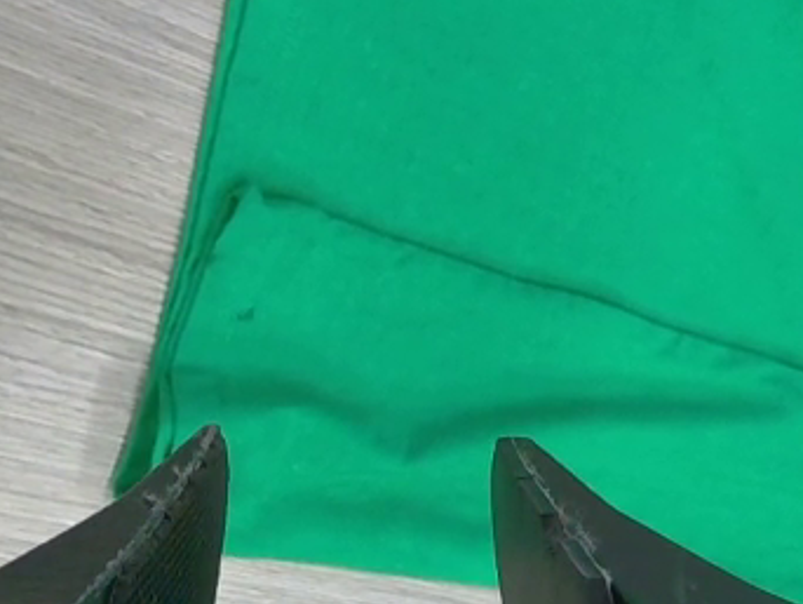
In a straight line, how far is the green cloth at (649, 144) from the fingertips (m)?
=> roughly 0.232 metres
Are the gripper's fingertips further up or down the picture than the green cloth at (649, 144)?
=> down
